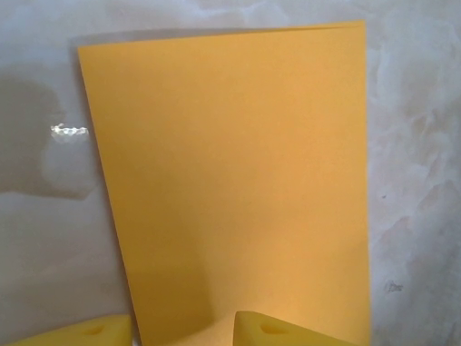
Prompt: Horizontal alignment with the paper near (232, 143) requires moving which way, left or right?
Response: I'd say right.

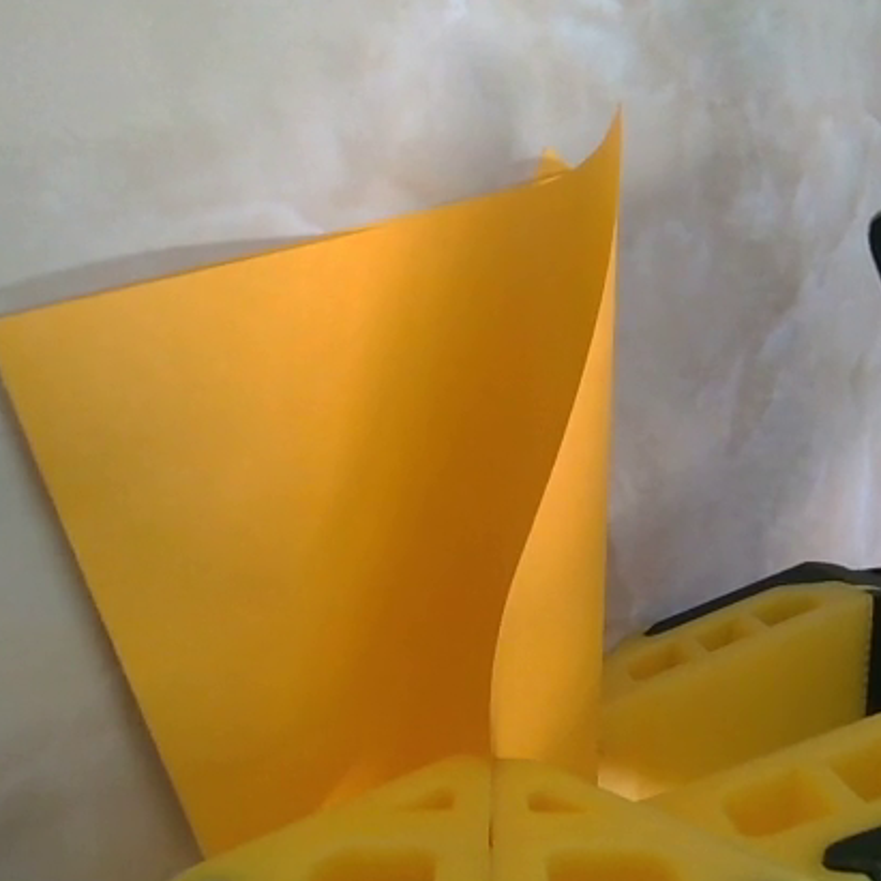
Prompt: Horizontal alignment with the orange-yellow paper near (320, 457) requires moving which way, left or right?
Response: I'd say left.

